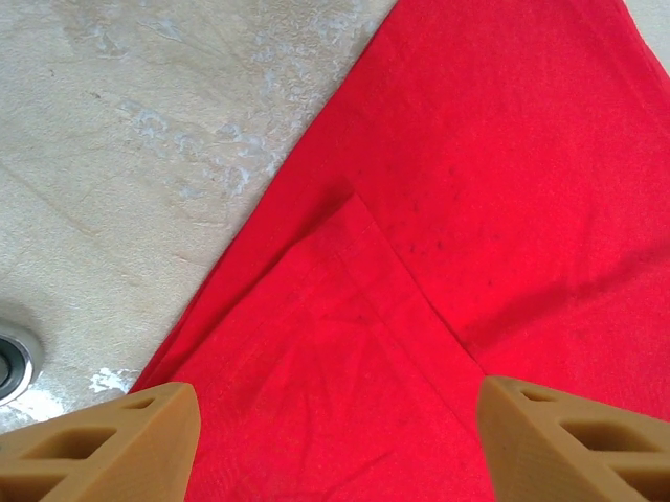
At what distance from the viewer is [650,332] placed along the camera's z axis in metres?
0.27

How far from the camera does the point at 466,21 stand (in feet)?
0.67

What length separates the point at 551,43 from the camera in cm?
22.5

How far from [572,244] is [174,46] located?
23.2cm

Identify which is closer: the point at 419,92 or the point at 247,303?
the point at 247,303

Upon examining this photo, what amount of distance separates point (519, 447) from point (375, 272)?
0.12 meters

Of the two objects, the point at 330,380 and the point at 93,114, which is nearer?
the point at 93,114

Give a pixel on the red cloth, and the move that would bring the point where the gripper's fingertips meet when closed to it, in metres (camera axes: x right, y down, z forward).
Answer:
(356, 314), offset (0.011, -0.004, 0.093)

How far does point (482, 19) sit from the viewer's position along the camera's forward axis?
0.21 m

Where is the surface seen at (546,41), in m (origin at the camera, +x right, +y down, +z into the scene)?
(0.120, -0.115, 0.223)

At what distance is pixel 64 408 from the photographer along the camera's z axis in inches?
5.94

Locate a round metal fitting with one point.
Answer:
(10, 361)

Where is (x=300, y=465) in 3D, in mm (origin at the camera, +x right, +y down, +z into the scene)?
(-13, 98, 182)

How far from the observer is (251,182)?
171 mm

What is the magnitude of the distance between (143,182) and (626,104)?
278mm

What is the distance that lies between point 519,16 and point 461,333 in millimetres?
172

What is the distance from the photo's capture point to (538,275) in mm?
231

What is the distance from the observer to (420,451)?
20.5cm

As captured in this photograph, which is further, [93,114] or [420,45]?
[420,45]
